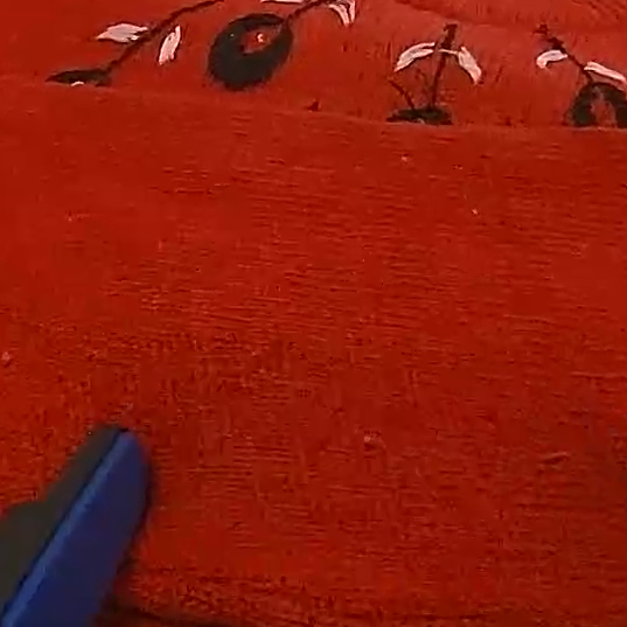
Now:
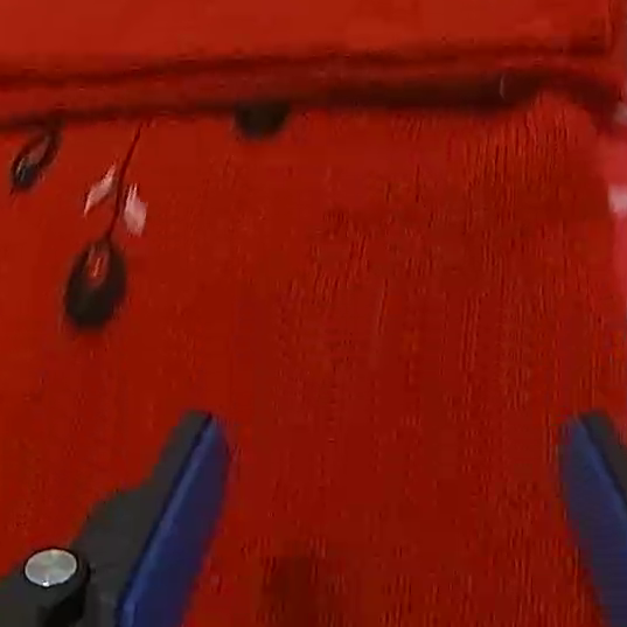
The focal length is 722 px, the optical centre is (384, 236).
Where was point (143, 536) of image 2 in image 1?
on the gripper
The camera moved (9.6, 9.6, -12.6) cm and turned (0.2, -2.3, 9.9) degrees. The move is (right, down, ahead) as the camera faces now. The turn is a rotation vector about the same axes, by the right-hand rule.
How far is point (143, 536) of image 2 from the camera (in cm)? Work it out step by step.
Same point in image 1: it moves with the camera, so can't triangulate
Estimated depth ≈ 8.1 cm
